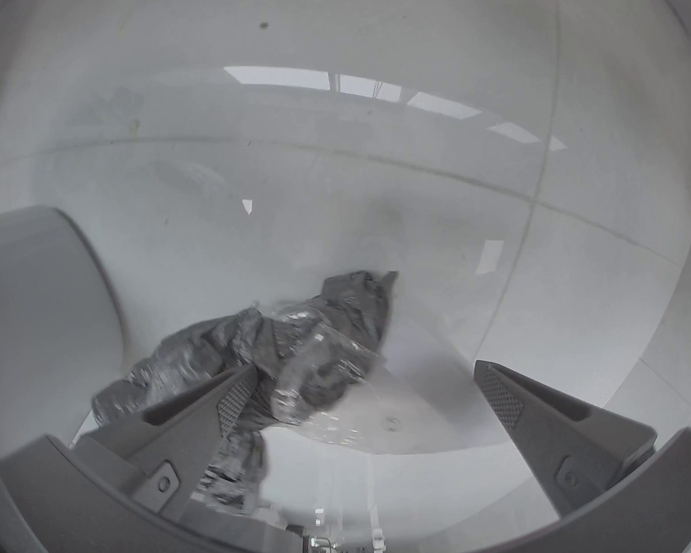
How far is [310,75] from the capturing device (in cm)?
9.1

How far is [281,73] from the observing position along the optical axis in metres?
0.091

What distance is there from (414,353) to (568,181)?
0.161 m

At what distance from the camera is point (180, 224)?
0.128 m

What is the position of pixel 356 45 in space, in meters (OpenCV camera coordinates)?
(0.004, -0.116, 0.084)

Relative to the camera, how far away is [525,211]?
0.116 metres

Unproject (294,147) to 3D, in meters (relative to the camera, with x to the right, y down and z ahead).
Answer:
(-0.027, -0.066, 0.108)

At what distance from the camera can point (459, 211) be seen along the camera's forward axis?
11.8cm

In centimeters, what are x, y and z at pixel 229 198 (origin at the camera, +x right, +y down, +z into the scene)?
(-6.7, -4.3, 12.1)

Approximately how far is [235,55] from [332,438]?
1.035ft

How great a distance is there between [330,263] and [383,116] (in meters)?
0.085

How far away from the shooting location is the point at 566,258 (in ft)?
0.421

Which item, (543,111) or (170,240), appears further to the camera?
(170,240)

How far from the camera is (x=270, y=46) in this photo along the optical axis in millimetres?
83

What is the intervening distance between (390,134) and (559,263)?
151 mm

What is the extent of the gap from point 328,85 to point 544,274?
0.606 feet

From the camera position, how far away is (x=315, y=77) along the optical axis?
3.62 inches

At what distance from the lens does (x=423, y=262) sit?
0.429 feet

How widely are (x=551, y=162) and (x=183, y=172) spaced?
0.227 meters

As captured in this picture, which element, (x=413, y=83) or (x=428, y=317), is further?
(x=428, y=317)
